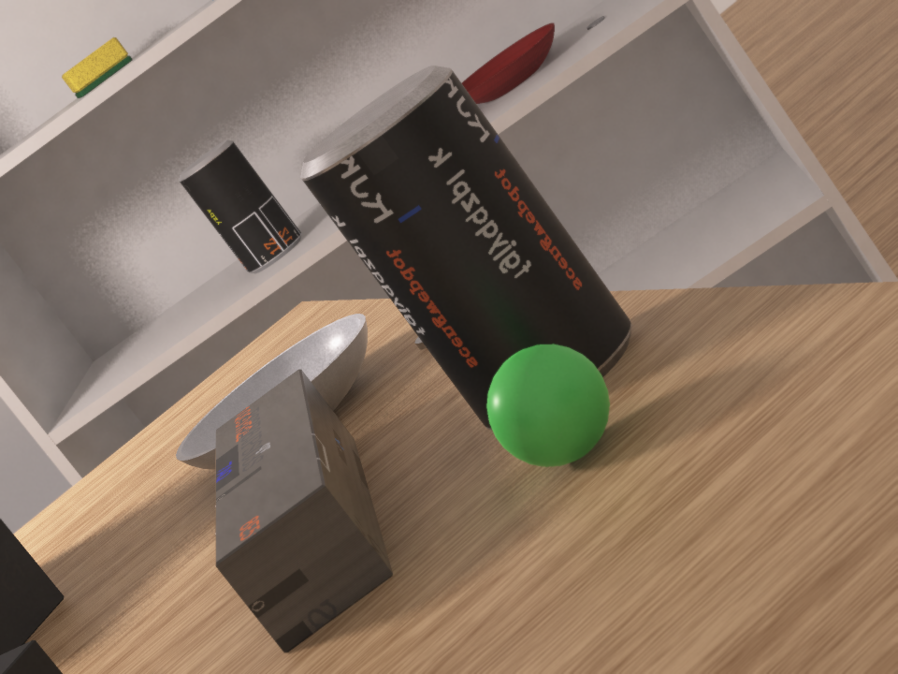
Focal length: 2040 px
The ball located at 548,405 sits 0.64 metres from the camera.
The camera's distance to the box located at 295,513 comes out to 0.67 metres.
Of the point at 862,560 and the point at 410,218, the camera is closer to the point at 862,560.
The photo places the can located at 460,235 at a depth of 0.70 metres.
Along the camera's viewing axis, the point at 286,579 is 0.68 metres out.
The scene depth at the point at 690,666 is 0.48 metres.
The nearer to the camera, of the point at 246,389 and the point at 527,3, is the point at 246,389.
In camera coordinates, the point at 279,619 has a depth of 0.68 metres.
